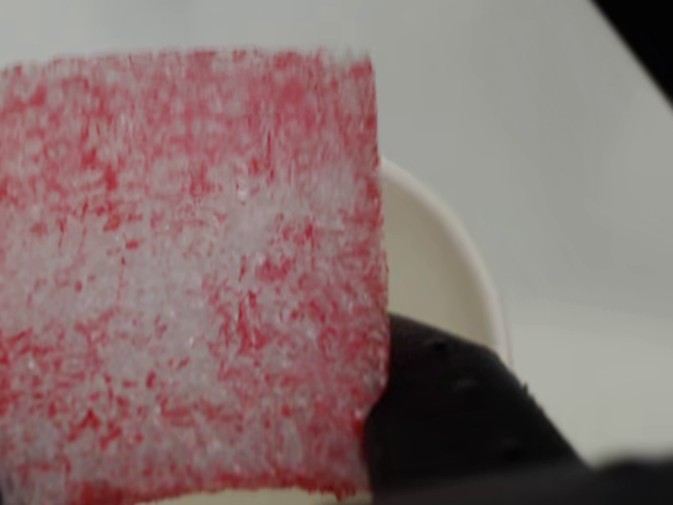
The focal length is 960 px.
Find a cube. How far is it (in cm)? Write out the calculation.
Location: (182, 286)
Edge pixels: (160, 53), (188, 492)
Size in the image = sqrt((188 - 160)^2 + (492 - 53)^2) = 440 px
True size: about 4.4 cm
Depth = focal length * true size / size in the image = 960 * 4.4 / 440 = 9.6 cm
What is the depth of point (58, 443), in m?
0.089
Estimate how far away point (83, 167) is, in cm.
9.4
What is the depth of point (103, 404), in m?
0.089
